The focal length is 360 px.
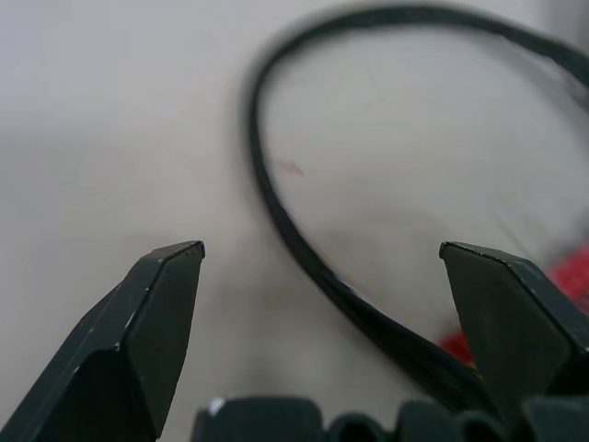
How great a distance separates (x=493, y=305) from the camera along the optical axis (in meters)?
0.077

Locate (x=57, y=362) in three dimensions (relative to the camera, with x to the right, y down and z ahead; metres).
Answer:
(-0.037, 0.022, 0.057)

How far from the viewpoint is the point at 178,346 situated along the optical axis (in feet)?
0.247

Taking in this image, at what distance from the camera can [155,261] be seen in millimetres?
75

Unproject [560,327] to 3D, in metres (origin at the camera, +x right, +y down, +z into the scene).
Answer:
(0.045, 0.018, 0.060)

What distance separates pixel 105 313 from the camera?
0.064 meters

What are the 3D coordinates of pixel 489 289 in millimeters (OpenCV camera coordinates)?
(43, 15, 79)

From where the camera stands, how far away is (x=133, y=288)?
69 millimetres

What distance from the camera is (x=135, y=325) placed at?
62 mm

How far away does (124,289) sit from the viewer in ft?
0.227

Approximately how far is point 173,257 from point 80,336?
0.024 meters

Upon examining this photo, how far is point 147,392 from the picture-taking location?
0.063 meters

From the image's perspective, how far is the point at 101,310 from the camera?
0.213ft
